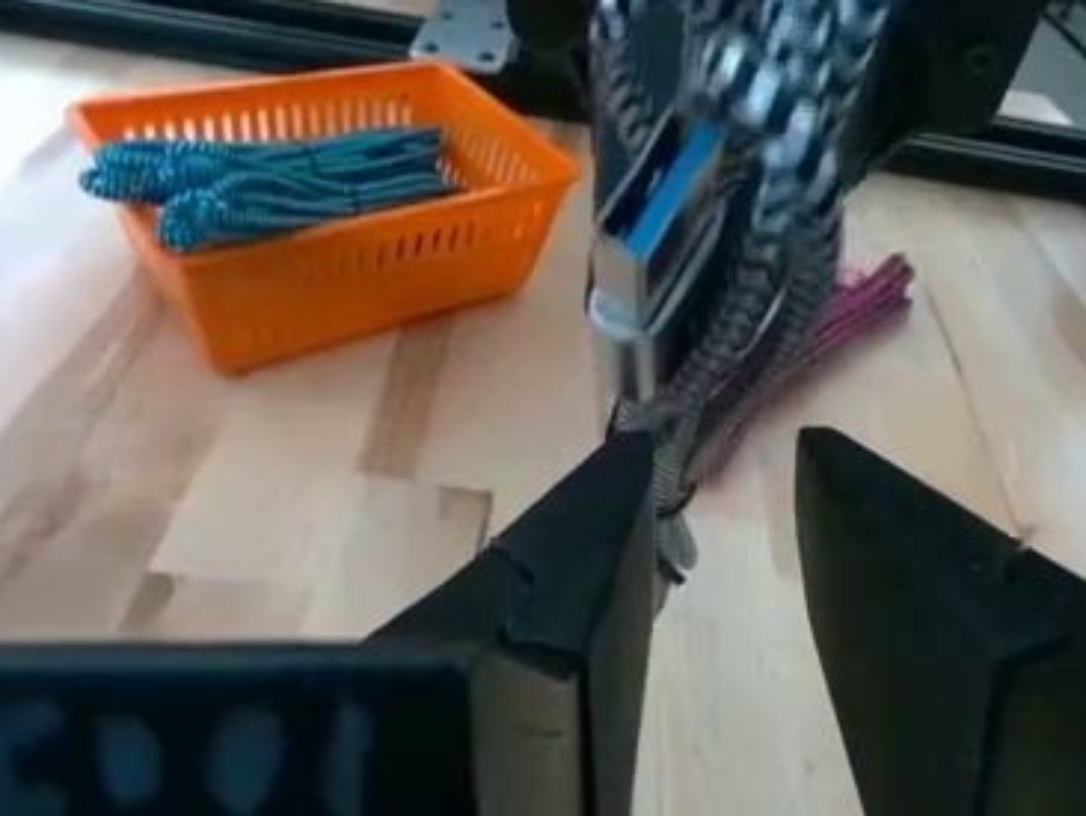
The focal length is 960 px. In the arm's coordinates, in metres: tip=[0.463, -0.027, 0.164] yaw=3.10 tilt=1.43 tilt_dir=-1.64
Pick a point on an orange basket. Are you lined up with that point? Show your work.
Orange basket: at (310, 289)
Spot straight below the gripper: below the picture
Error right in the picture ≈ -0.102 m
Error up in the picture ≈ 0.187 m
Picture right, in the arm's axes = (cos(yaw), sin(yaw)) = (cos(3.10), sin(3.10)) = (-0.999, 0.042)
Picture up, in the arm's axes = (-sin(yaw), cos(yaw)) = (-0.042, -0.999)
Move = error right × picture right + error up × picture up = -0.102 × (-0.999, 0.042) + 0.187 × (-0.042, -0.999) = (0.094, -0.191) m
Goal = tip + move = (0.463, -0.027) + (0.094, -0.191) = (0.557, -0.218) m
Length of the move = √(0.094² + (-0.191)²) = 0.213 m
Lined up (within 0.02 m)? 0.213 ≥ 0.02, so no
